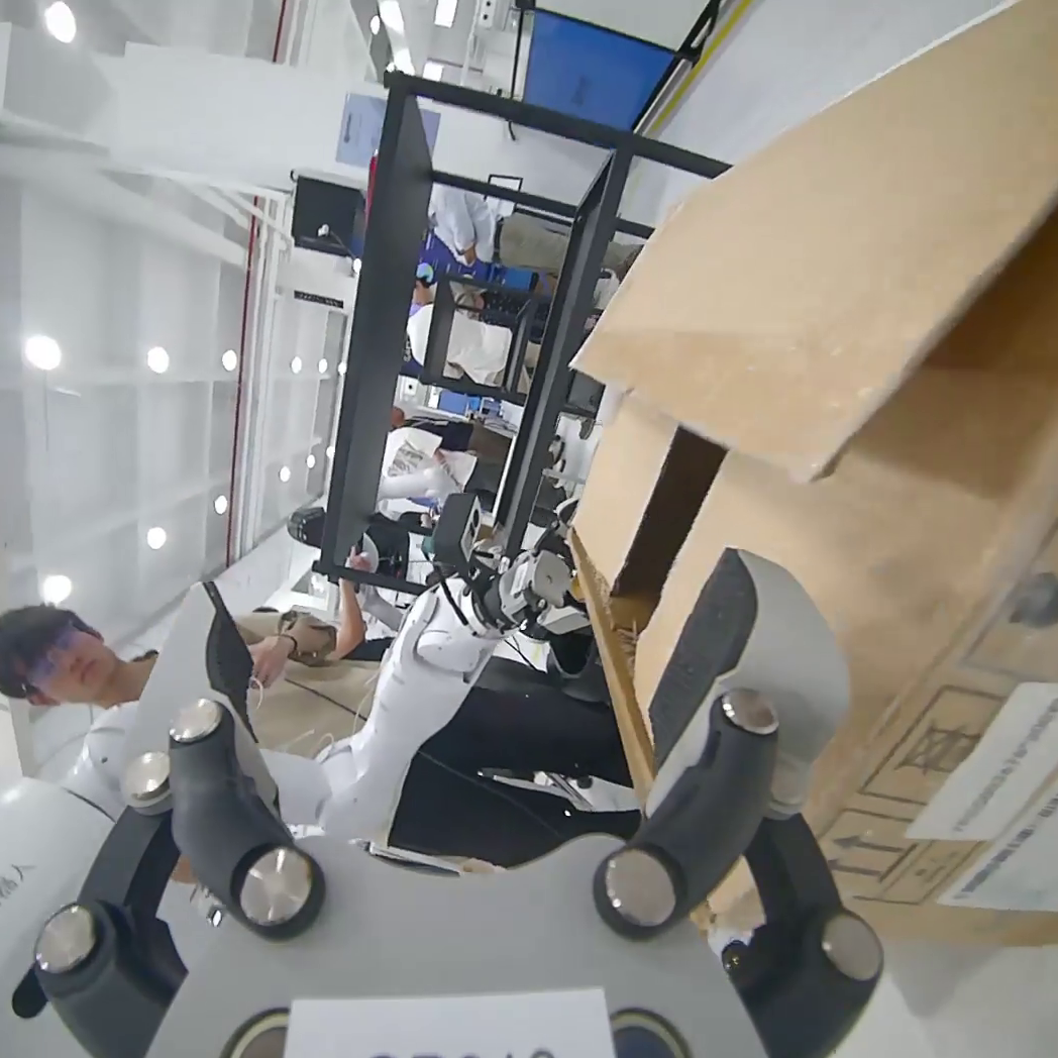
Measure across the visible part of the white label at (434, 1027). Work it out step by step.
True size ≈ 3.1 cm
Opposite edges: (289, 1027), (610, 1027)
Size in the image = 610 - 289 = 321 px
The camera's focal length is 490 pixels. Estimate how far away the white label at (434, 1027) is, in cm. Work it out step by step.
Distance = focal length × true size / size in the image = 490 × 3.1 / 321 = 4.7 cm
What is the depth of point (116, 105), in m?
2.62
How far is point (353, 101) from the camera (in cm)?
262.6
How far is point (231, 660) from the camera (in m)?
0.10
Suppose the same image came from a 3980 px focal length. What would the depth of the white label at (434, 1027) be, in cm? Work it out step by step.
Distance = focal length × true size / size in the image = 3980 × 3.1 / 321 = 38.4 cm
